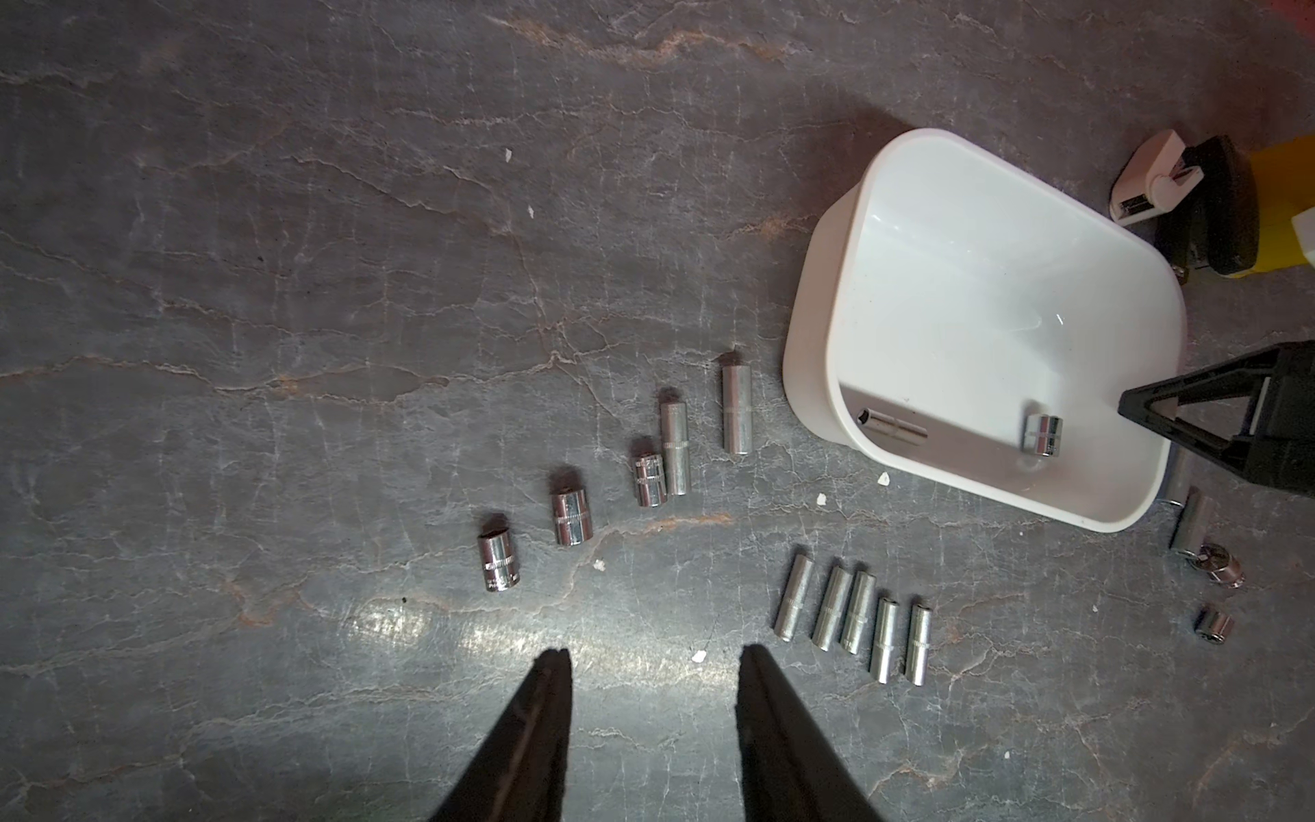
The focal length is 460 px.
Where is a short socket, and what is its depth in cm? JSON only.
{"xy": [495, 543], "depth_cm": 22.6}
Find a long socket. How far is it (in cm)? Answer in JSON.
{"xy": [837, 586], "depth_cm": 28.4}
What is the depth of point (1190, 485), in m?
0.381
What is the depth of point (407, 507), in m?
0.229
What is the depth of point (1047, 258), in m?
0.297
